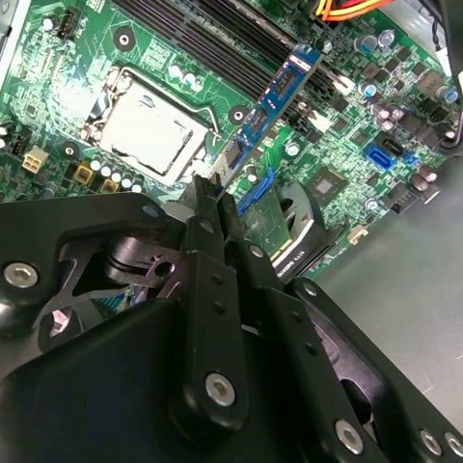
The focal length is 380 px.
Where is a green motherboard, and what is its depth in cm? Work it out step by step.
Pixel: (118, 101)
Edge pixels: (9, 72), (440, 163)
Span in the image = √((440 − 9)² + (163 − 72)²) = 441 px
Real span ≈ 25.9 cm
Depth = focal length × real span / span in the image = 380 × 25.9 / 441 = 22.3 cm
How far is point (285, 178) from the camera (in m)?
0.241
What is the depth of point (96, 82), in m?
0.217
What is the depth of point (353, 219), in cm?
25.4
